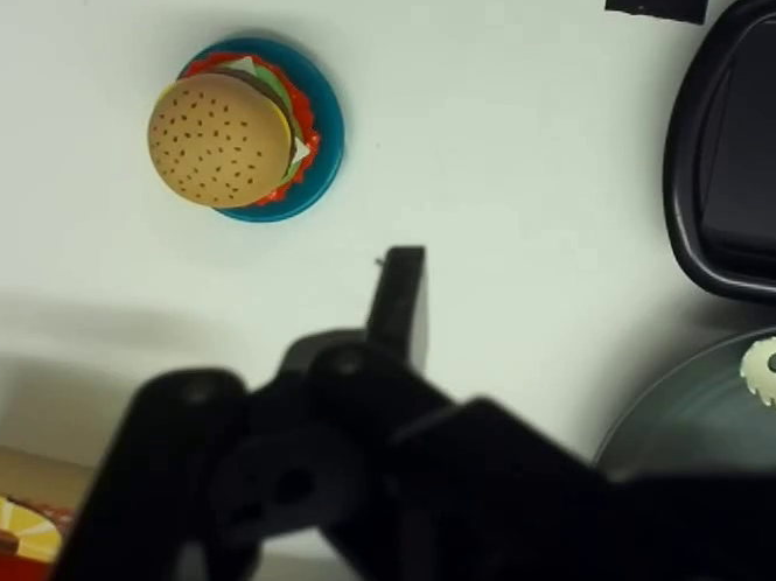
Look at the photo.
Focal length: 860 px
If a hook dragged the toy burger horizontally until it lined up with the picture's centre, would it move right or left?
right

With x growing to the right, is centre_x minus the toy burger's x less than zero?
no

